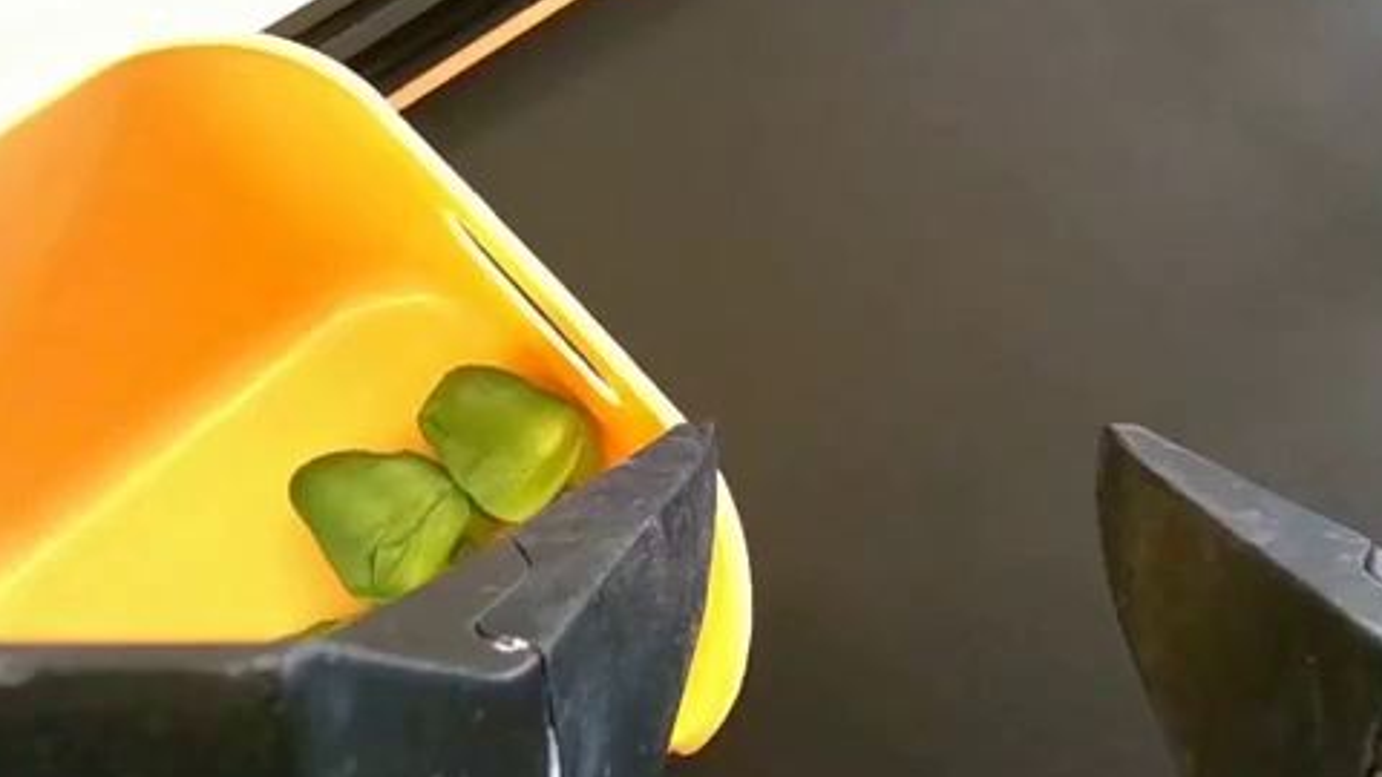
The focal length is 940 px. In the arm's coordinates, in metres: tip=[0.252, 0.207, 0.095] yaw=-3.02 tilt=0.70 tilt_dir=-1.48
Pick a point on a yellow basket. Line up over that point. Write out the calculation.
Yellow basket: pixel (159, 269)
Going straight down, the gripper lands at: (861, 553)
Gap right in the picture ≈ -0.141 m
Gap up in the picture ≈ 0.050 m
Picture right, in the arm's axes = (cos(yaw), sin(yaw)) = (cos(-3.02), sin(-3.02)) = (-0.993, -0.121)
Picture up, in the arm's axes = (-sin(yaw), cos(yaw)) = (0.121, -0.993)
Move = gap right · picture right + gap up · picture up = -0.141 · (-0.993, -0.121) + 0.050 · (0.121, -0.993) = (0.146, -0.033) m
New position = tip + move = (0.252, 0.207) + (0.146, -0.033) = (0.398, 0.174) m
Length of the move = √(0.146² + (-0.033)²) = 0.150 m
Lined up before the move (within 0.02 m)? 0.150 ≥ 0.02, so no
